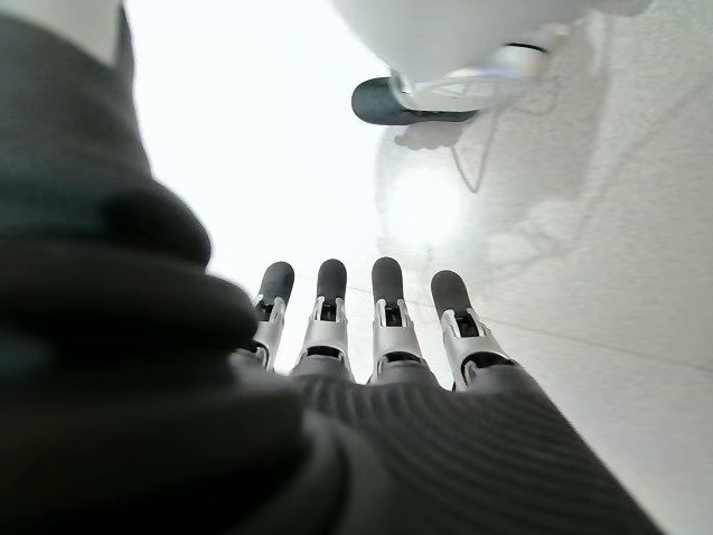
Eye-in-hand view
The camera sees the spot at (545, 177) at a depth of 49.6 centimetres.
The range from the camera to the spot at (210, 197) is 58.2 centimetres.
The z-distance from the camera to the spot at (493, 225) is 52.0 centimetres.
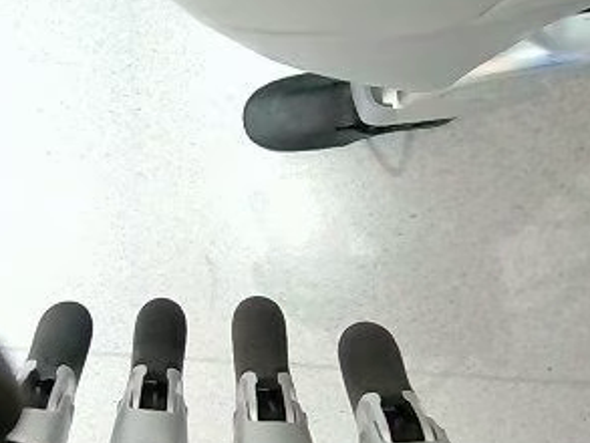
The camera sees the spot at (524, 109) at a depth of 53.3 centimetres.
The range from the camera to the spot at (311, 369) is 56.5 centimetres.
The z-distance from the camera to the spot at (427, 236) is 54.5 centimetres.
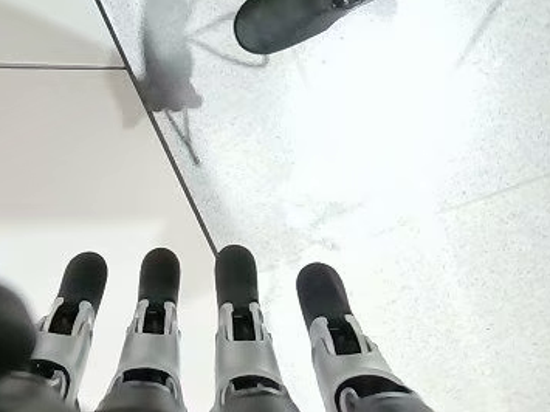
The camera sees the spot at (467, 363) at a depth of 63.8 centimetres.
The range from the camera to the spot at (477, 45) is 56.1 centimetres.
The z-distance from the camera to the spot at (481, 53) is 56.3 centimetres.
